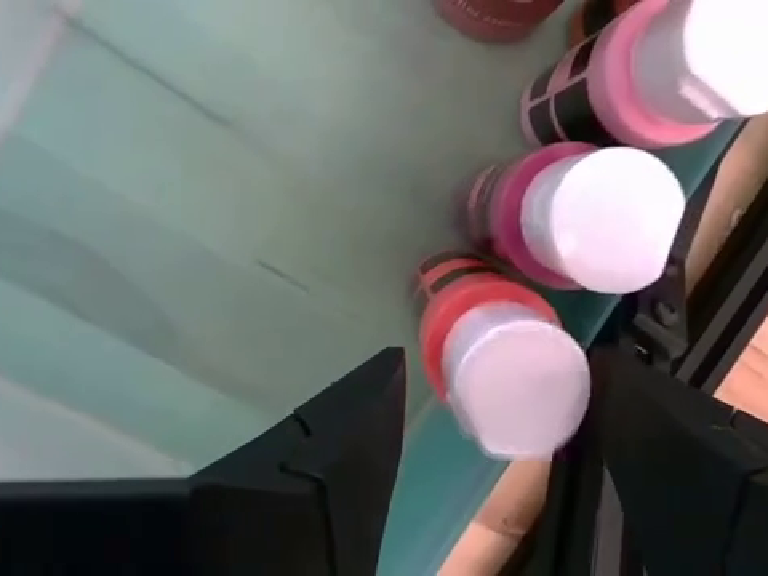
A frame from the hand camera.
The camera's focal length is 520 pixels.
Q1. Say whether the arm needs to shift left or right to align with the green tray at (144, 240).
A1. left

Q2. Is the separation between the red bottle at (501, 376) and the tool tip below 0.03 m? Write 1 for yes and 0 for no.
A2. 1

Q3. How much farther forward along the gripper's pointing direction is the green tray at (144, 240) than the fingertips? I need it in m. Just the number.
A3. 0.074

